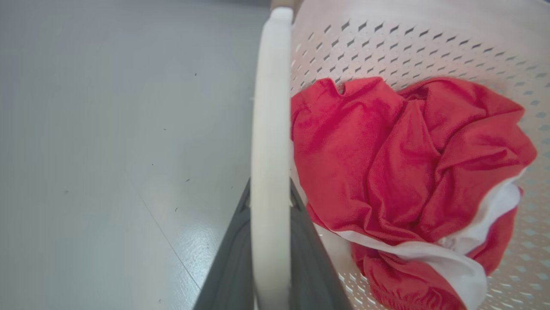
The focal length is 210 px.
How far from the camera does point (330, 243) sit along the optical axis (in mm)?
197

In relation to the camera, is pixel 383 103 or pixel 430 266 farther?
pixel 383 103

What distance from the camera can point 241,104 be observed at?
0.224 metres

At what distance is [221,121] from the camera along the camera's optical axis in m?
0.220

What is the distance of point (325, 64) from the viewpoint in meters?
0.185

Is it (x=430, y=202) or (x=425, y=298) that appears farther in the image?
(x=430, y=202)

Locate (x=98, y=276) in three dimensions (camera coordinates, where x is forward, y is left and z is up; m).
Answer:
(0.191, 0.165, -0.105)

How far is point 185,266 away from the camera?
0.206 m

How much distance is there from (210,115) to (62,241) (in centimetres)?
18.0

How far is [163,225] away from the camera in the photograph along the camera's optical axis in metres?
0.205

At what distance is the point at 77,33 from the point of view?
196 mm

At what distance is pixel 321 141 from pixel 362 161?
0.043 metres

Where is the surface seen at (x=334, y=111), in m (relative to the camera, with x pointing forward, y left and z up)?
(0.208, -0.059, 0.051)

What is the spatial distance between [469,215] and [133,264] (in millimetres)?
288

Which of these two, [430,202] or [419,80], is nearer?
[430,202]

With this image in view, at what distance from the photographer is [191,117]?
215 mm

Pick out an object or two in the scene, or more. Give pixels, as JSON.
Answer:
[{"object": "side handle", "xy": [270, 108]}]

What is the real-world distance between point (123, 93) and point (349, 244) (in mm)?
259
